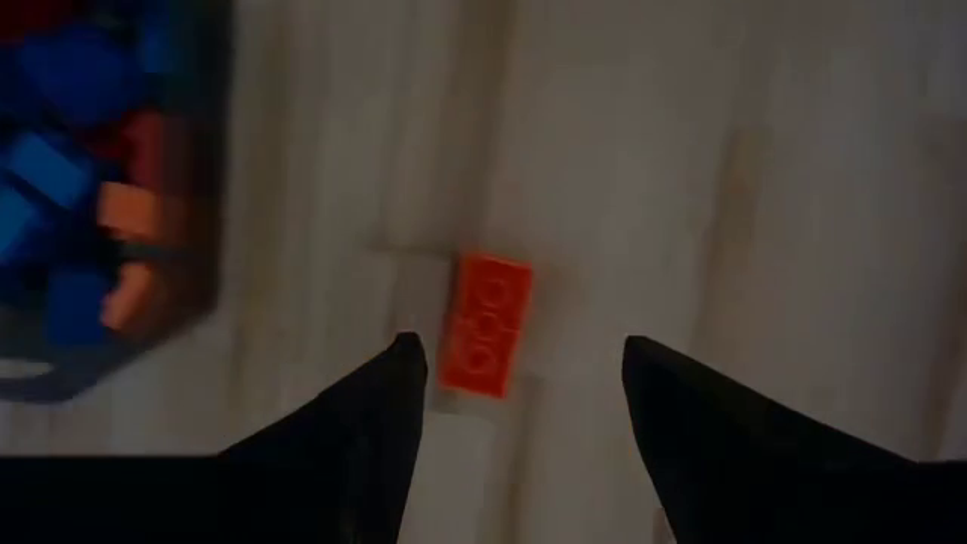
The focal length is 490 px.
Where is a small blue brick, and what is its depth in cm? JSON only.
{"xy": [79, 284], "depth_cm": 20.9}
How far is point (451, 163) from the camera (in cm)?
23.9
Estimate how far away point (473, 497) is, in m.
0.254
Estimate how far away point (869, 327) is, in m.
0.245
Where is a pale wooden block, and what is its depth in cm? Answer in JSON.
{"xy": [447, 488], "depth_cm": 25.4}
